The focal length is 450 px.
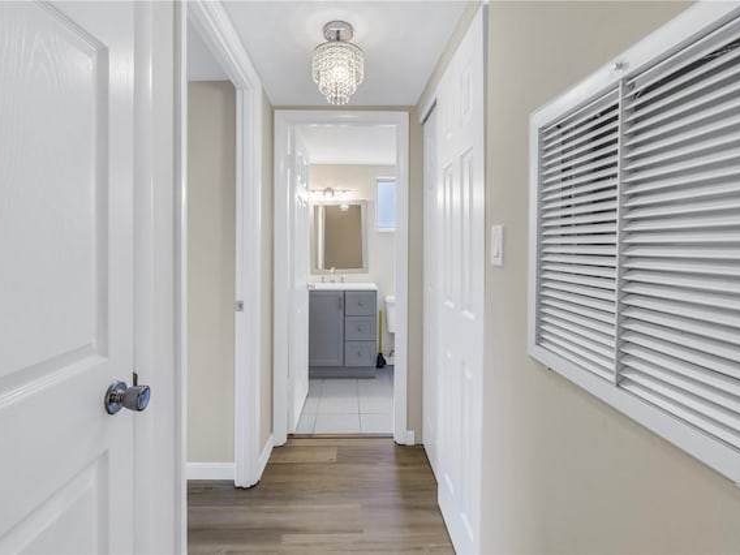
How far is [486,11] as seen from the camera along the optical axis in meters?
1.42

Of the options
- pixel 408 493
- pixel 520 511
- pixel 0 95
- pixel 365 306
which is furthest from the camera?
pixel 365 306

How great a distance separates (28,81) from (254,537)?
186 centimetres

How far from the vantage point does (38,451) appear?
714 millimetres

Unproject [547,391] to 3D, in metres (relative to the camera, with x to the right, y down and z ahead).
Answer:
(0.40, 0.26, 1.01)

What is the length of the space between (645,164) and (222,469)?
243 cm

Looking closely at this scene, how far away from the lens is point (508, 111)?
1.25m

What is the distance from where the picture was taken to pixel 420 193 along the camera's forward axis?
2.77m

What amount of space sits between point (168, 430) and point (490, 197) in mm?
1154

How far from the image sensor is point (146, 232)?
1.04 metres

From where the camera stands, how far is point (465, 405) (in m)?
1.69

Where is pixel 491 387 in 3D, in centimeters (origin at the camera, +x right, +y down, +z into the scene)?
(38, 34, 138)

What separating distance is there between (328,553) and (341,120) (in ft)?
7.56

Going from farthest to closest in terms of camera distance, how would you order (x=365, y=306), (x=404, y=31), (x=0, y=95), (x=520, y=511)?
(x=365, y=306) > (x=404, y=31) > (x=520, y=511) > (x=0, y=95)

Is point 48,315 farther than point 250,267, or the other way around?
point 250,267

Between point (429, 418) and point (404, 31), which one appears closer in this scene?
point (404, 31)

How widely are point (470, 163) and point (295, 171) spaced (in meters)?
1.68

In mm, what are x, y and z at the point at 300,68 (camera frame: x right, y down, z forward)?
(-345, -1035, 2230)

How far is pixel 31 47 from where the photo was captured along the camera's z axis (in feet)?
2.28

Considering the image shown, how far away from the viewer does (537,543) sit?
1075mm

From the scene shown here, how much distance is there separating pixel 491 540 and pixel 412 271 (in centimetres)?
165

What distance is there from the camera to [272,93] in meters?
2.57

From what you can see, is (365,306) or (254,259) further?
(365,306)
